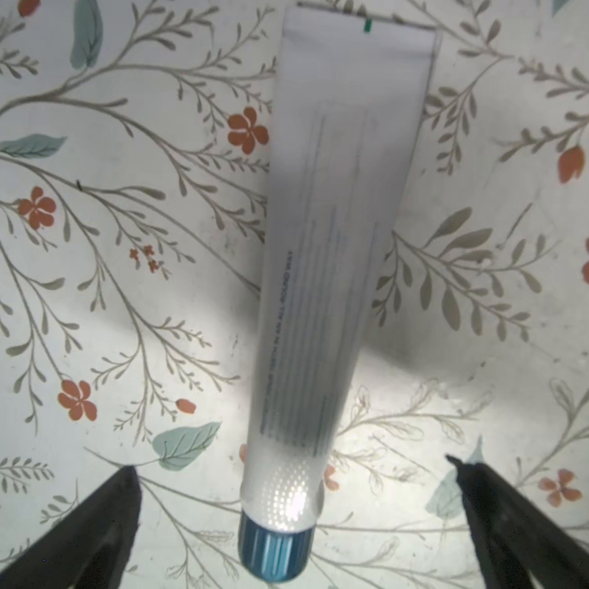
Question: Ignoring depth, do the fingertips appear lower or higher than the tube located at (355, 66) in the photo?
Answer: In the photo, the fingertips appear lower than the tube located at (355, 66).

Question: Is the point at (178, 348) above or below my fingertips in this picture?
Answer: In the picture, the point at (178, 348) is above the fingertips.

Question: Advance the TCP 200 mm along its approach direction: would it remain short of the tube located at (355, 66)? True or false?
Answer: false

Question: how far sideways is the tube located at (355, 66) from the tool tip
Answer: 0.020 m right or so.

